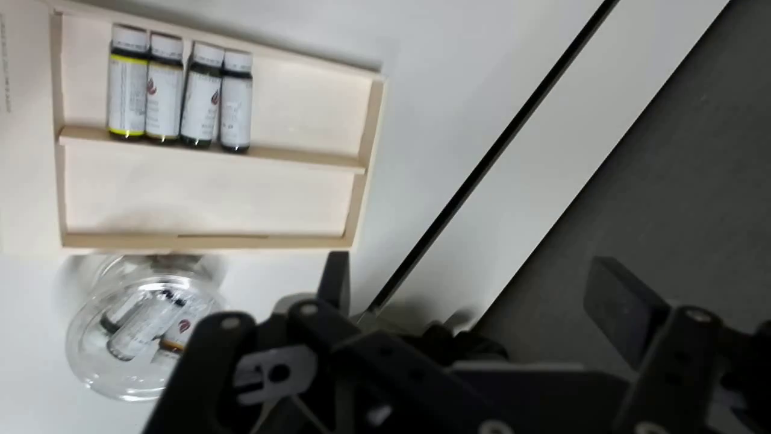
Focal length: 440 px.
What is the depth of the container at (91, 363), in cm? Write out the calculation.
Physical size: about 12.5 cm
Opposite edges: (145, 254), (145, 401)
Size in pixels = 401 - 254 = 147 px
Distance = focal length * physical size / size in pixels = 440 * 12.5 / 147 = 37.4 cm
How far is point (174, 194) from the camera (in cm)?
37.9
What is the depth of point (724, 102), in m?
0.530
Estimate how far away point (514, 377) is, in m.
0.094
